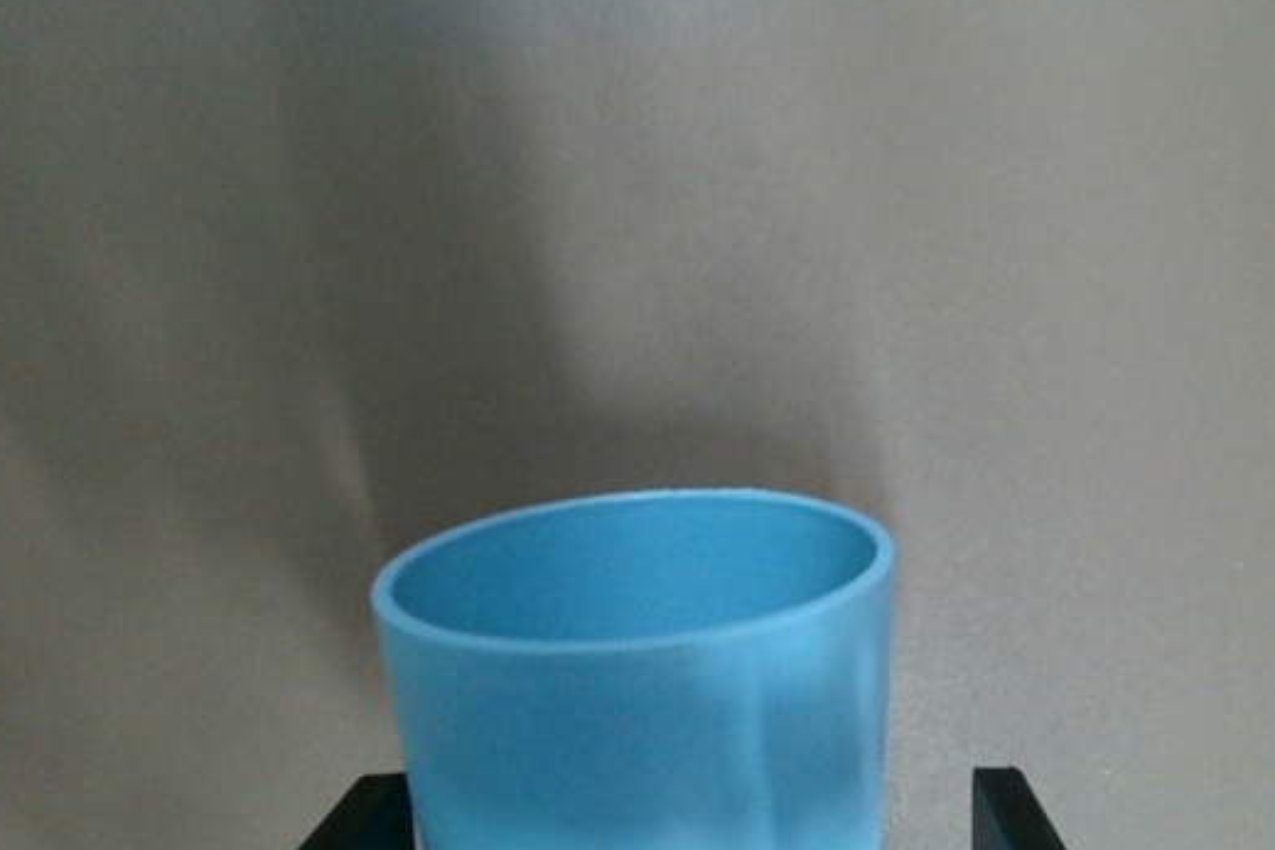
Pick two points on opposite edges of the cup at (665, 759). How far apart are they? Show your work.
Physical size ≈ 7.1 cm
Opposite edges: (406, 759), (880, 759)
Size in pixels = 880 − 406 = 474 px
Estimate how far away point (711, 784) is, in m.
0.121
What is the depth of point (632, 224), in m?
0.181
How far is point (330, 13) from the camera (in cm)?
17.1
